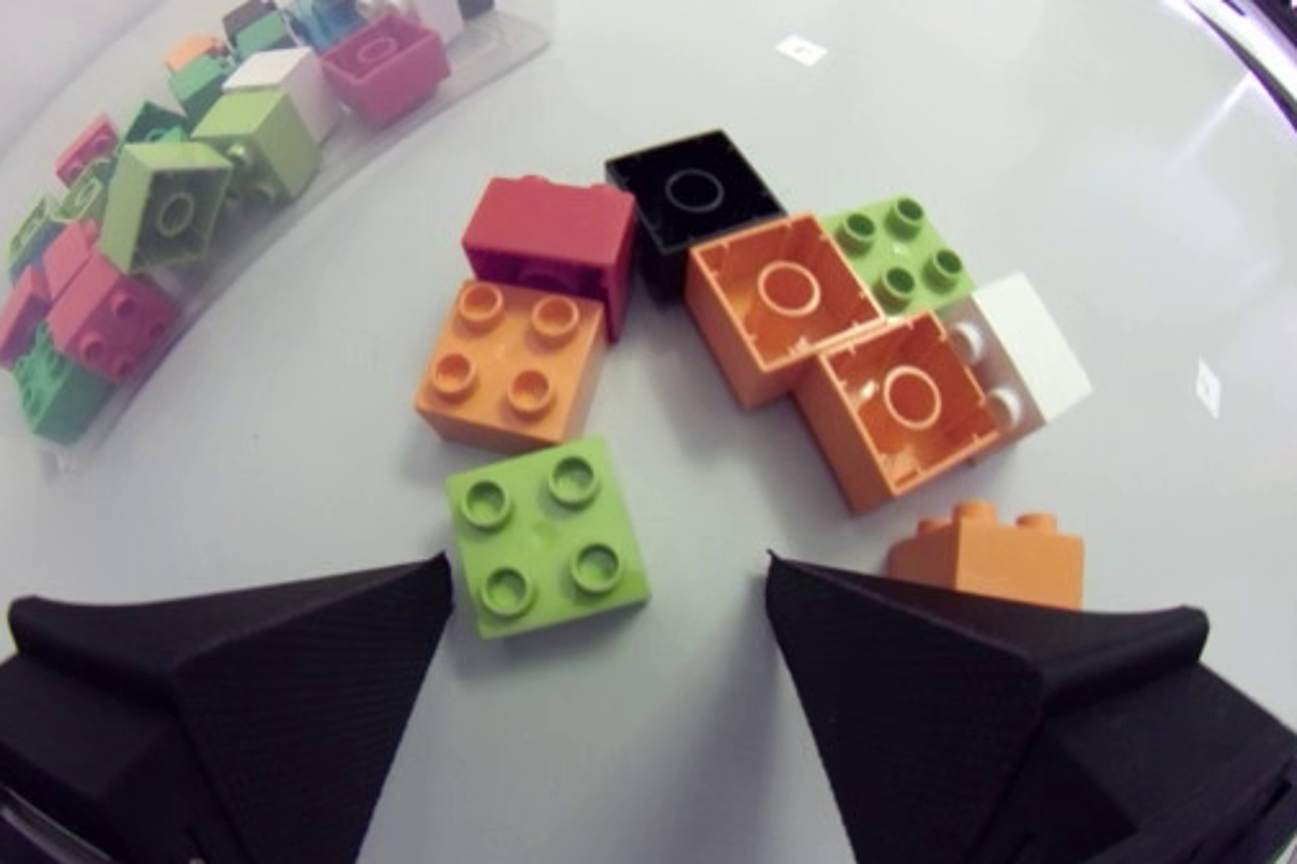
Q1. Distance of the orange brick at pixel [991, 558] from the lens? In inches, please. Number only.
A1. 3.3

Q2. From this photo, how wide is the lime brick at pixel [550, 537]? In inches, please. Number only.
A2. 1.2

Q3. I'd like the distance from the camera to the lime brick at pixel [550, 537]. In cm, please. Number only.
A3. 10.2

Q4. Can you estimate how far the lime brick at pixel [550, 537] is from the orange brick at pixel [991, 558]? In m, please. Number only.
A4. 0.079

